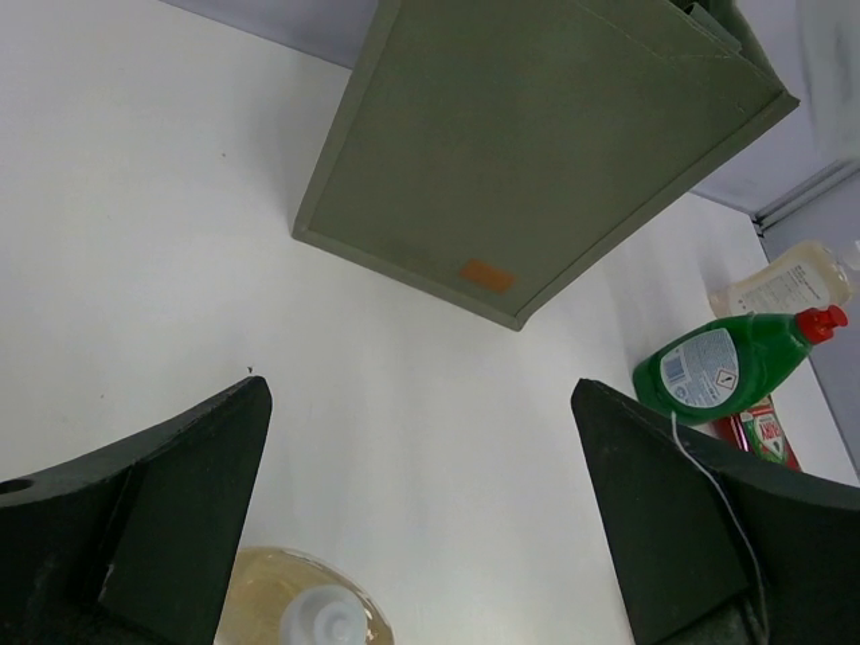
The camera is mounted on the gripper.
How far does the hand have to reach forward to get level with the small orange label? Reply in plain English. Counting only the direction the gripper points, the small orange label is ahead of the jaw tips by 27.3 cm.
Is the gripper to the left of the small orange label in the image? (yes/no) yes
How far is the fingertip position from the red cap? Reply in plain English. The Euclidean distance from the gripper fingertips to the red cap is 43.3 cm.
